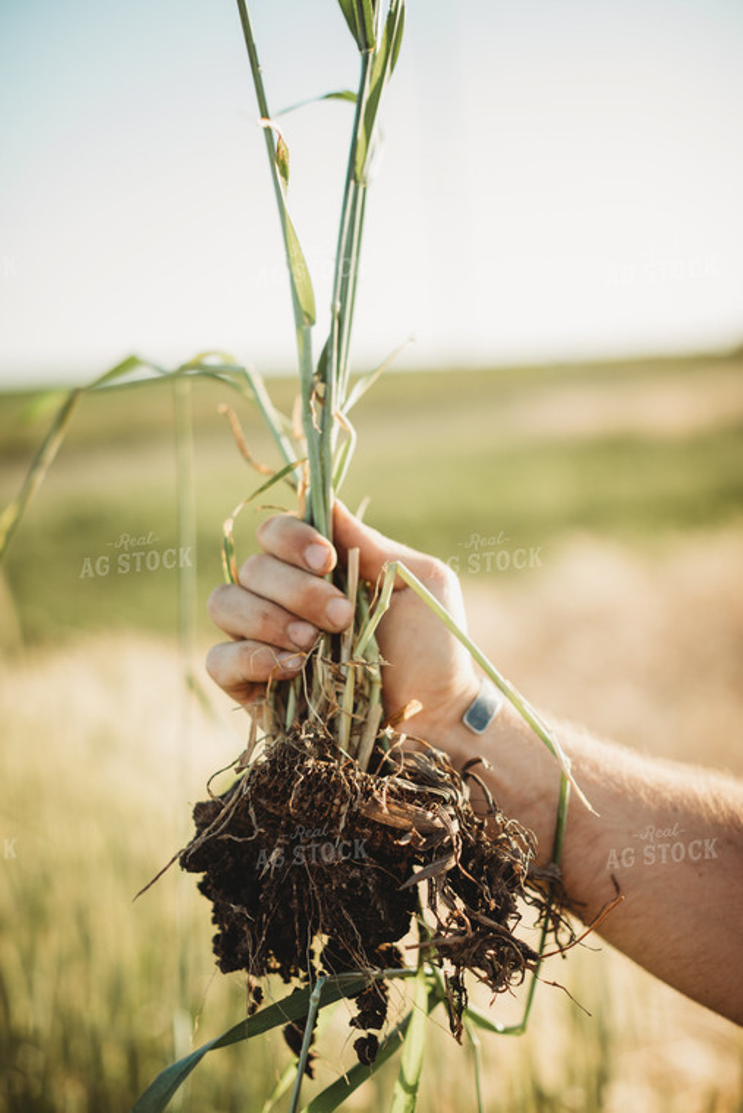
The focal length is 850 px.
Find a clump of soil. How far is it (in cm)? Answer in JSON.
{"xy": [362, 872], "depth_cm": 34.4}
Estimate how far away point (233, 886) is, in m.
0.369
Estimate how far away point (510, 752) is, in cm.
44.9
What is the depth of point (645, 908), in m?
0.441
